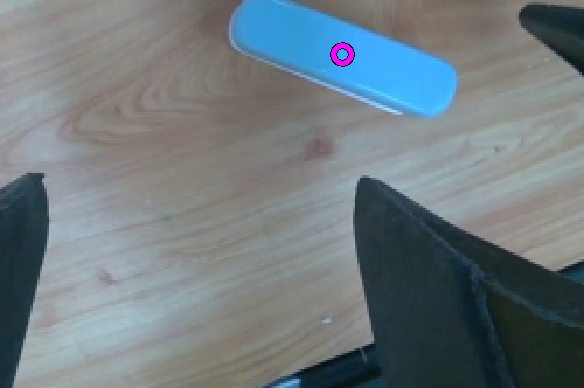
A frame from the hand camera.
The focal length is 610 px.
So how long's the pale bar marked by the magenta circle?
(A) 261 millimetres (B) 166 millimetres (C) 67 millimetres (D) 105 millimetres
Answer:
D
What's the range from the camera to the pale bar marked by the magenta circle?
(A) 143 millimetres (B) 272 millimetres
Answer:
B
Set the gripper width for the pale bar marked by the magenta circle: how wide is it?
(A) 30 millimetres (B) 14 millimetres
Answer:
A
